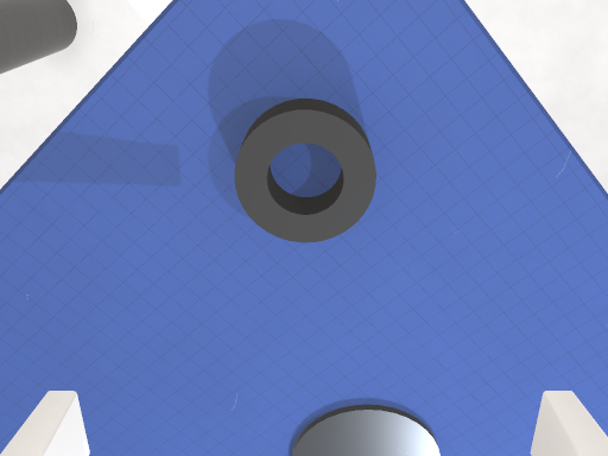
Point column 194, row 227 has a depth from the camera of twenty-seven centimetres.
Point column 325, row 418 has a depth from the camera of thirty-one centimetres.
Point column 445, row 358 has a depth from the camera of thirty centimetres.
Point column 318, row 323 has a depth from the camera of twenty-nine centimetres.
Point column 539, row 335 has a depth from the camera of twenty-nine centimetres.
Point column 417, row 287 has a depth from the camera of twenty-eight centimetres.
